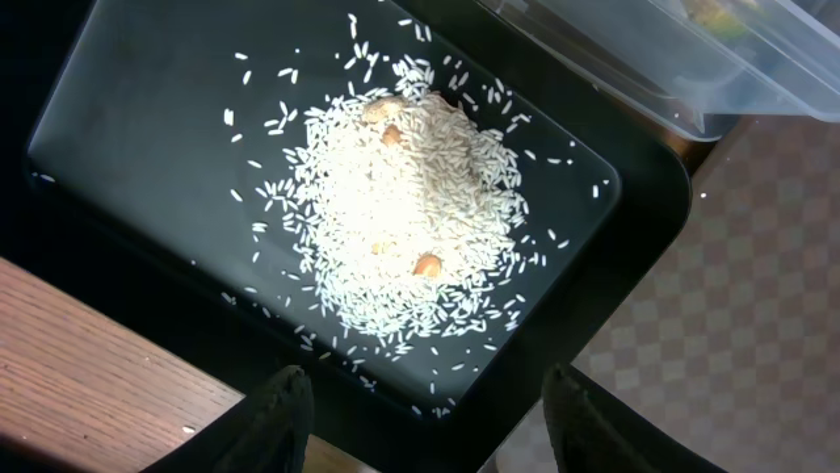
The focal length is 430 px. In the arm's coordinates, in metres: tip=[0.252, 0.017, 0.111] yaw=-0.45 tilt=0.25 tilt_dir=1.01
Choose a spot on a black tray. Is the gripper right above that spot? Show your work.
Black tray: pixel (138, 283)
Spot straight below the gripper: (414, 259)
Offset right in the image ≈ -0.131 m
Offset up in the image ≈ -0.011 m
Image right, in the arm's axes = (cos(yaw), sin(yaw)) = (cos(-0.45), sin(-0.45)) = (0.900, -0.435)
Image up, in the arm's axes = (-sin(yaw), cos(yaw)) = (0.435, 0.900)
Move = offset right × image right + offset up × image up = -0.131 × (0.900, -0.435) + (-0.011) × (0.435, 0.900) = (-0.123, 0.047) m
New position = tip + move = (0.252, 0.017) + (-0.123, 0.047) = (0.129, 0.064) m
Distance to move = √((-0.123)² + 0.047²) = 0.132 m
Lined up (within 0.02 m)? 0.132 ≥ 0.02, so no
